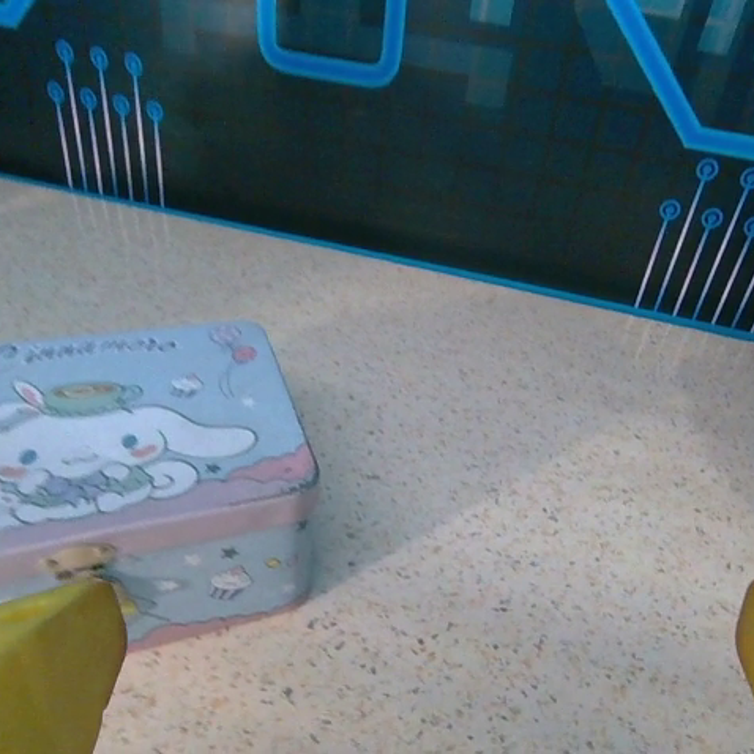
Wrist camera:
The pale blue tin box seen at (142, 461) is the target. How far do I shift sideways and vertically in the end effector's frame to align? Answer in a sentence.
It's 10.7cm left and 5.6cm down in the gripper's frame.
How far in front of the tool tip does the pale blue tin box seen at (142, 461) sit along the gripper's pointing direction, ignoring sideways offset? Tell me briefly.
Estimated 12.7cm.
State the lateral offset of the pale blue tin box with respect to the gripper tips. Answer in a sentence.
My estimate is 10.7cm left.
